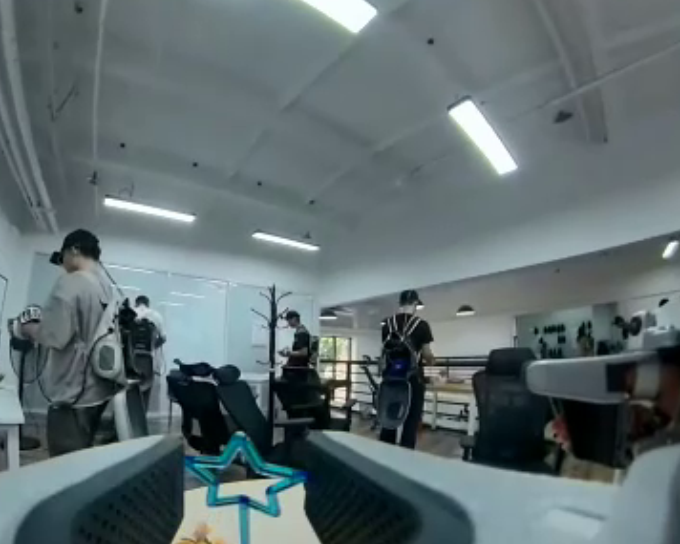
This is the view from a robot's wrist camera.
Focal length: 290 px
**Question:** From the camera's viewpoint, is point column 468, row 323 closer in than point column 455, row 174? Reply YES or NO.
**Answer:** NO

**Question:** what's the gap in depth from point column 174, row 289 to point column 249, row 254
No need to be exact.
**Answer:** 1.2 m

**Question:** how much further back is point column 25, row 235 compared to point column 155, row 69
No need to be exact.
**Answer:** 0.4 m

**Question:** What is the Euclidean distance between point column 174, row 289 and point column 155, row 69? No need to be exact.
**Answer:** 3.3 m

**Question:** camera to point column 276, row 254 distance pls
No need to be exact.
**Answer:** 5.9 m

